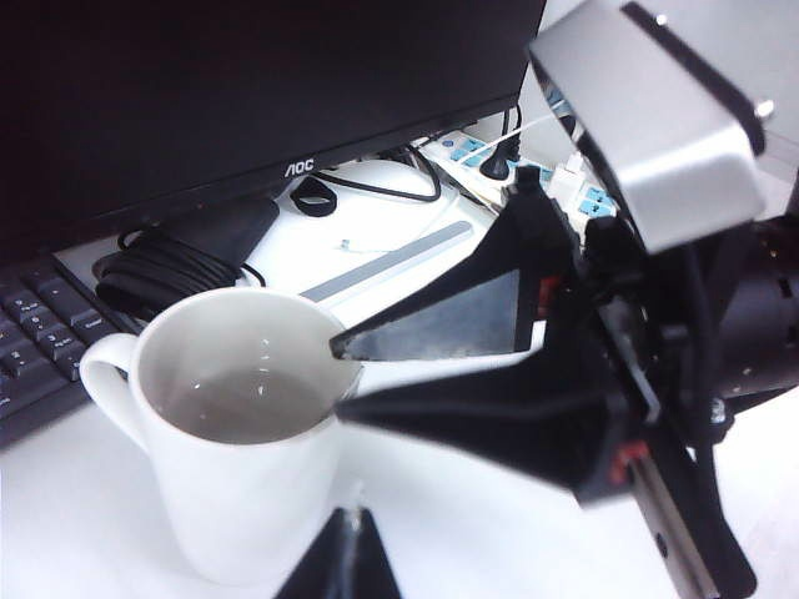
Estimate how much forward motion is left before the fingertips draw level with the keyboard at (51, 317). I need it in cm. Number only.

21.1

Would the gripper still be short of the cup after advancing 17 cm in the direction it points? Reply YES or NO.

NO

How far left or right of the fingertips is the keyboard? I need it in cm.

left by 19.5

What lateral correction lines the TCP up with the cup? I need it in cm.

left by 4.7

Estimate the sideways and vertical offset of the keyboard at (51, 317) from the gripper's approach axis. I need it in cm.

left by 19.5, down by 8.5

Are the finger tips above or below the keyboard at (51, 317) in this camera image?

below

